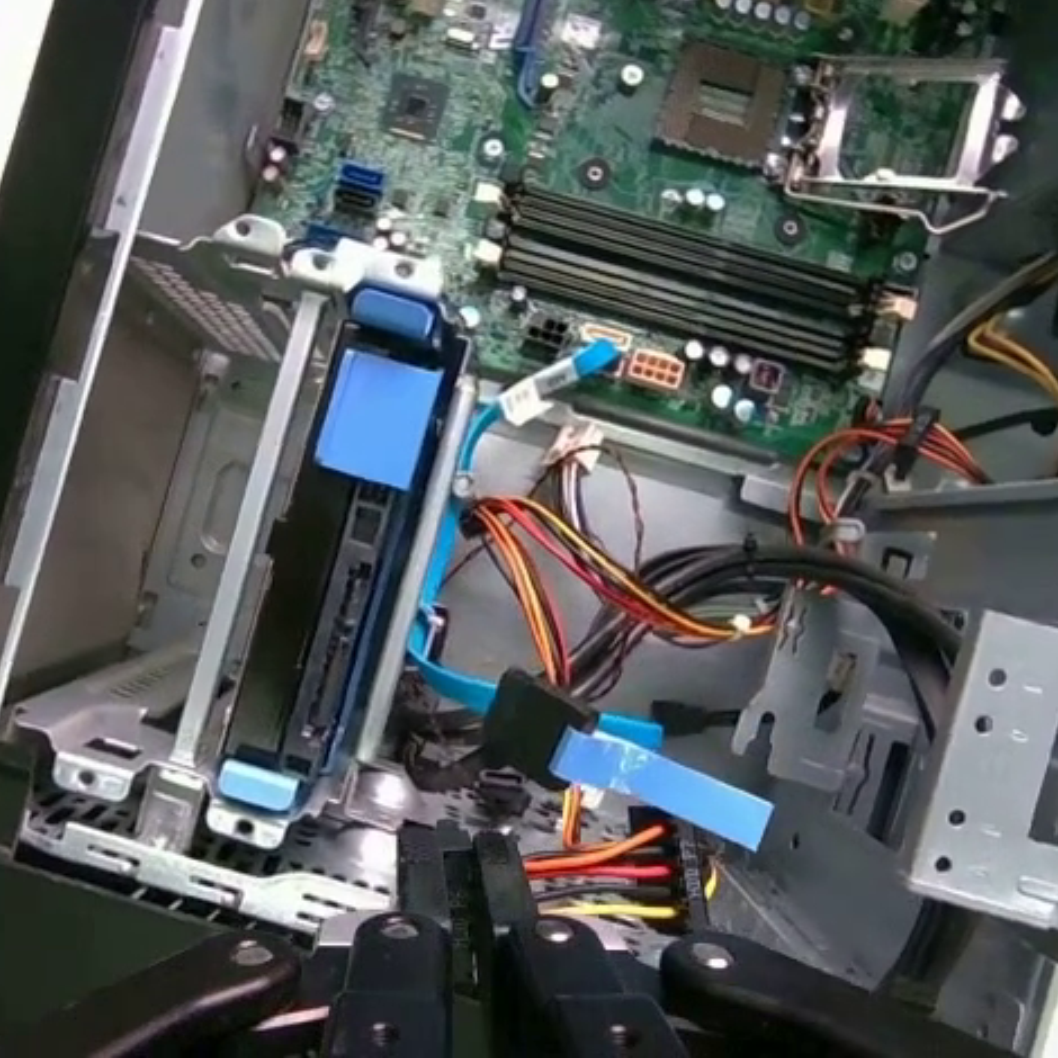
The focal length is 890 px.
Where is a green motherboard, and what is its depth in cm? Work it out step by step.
Pixel: (642, 102)
Endpoints: (295, 71), (920, 227)
Size in the image = sqrt((920 - 295)^2 + (227 - 71)^2) = 644 px
Actual size: about 23.8 cm
Distance from the camera = focal length * actual size / size in the image = 890 * 23.8 / 644 = 32.9 cm
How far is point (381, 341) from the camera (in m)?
0.194
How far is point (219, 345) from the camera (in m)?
0.327
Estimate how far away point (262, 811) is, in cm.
19.1
